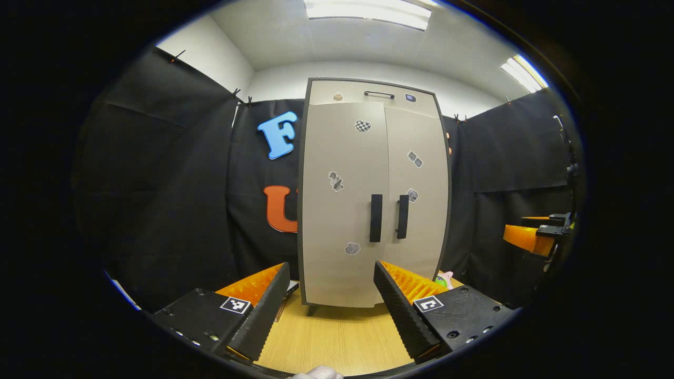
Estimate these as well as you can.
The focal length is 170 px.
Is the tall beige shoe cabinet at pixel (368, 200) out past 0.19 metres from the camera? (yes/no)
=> Yes.
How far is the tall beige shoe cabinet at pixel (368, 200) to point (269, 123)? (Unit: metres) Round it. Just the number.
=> 0.99
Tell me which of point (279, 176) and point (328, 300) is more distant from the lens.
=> point (279, 176)
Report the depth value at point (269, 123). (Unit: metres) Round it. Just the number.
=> 1.04
